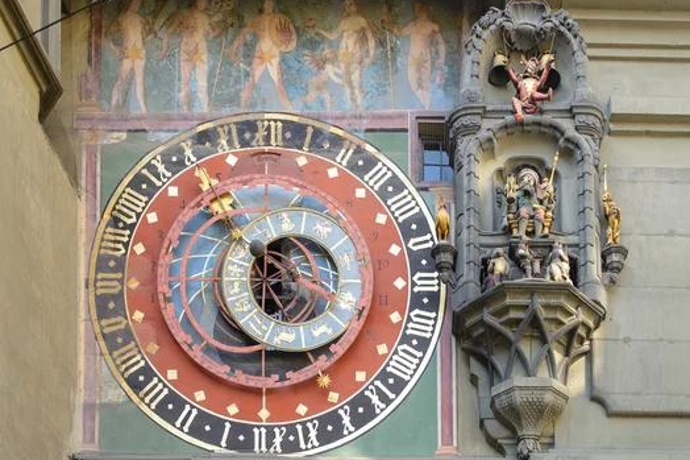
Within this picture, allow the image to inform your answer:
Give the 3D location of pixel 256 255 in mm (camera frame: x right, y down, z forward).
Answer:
(-724, 204, 16420)

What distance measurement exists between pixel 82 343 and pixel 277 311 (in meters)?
1.62

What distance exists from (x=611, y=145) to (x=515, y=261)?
58.1 inches

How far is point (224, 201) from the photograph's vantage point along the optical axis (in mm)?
16828

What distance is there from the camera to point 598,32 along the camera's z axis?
17338 millimetres

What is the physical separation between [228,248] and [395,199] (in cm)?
150

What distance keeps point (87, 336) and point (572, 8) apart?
196 inches

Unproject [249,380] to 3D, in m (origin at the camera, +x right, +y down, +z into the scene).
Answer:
(-0.77, 1.21, 16.29)

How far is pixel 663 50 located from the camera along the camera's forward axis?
17.3 metres

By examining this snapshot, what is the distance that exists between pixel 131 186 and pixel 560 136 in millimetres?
3629

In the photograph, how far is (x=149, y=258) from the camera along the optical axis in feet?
55.0

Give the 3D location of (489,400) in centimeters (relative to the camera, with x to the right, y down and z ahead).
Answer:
(116, 137, 1623)

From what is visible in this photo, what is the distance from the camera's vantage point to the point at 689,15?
17246 mm

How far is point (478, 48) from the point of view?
17.1 metres

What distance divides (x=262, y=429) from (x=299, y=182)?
212cm

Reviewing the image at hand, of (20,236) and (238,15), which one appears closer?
(20,236)

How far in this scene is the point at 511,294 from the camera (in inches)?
627

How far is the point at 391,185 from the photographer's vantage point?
17.1 metres

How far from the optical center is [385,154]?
1719cm
